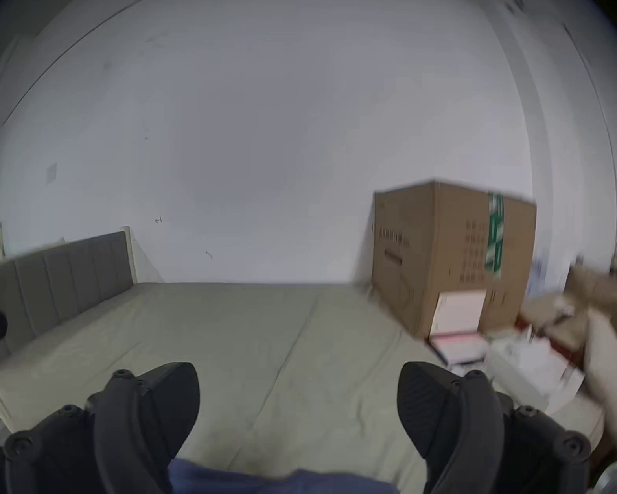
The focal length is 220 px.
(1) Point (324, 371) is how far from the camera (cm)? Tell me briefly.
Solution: The depth is 51.2 cm.
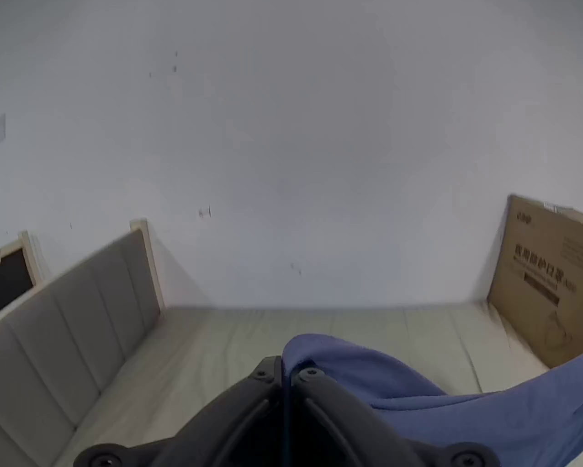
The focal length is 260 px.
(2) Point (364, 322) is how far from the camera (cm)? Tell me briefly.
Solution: The depth is 89.5 cm.
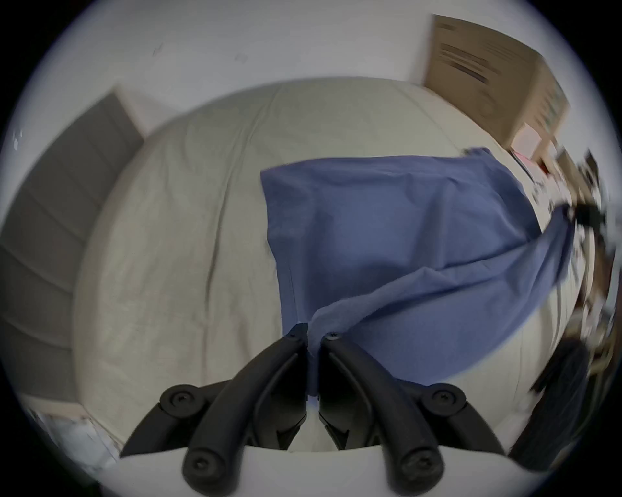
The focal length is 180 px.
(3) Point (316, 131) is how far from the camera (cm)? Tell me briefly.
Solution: The depth is 33.2 cm.
